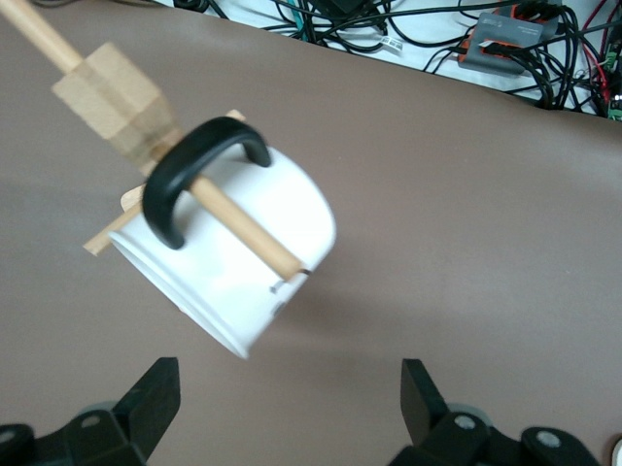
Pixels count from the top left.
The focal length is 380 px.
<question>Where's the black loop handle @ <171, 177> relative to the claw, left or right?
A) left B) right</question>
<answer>A</answer>
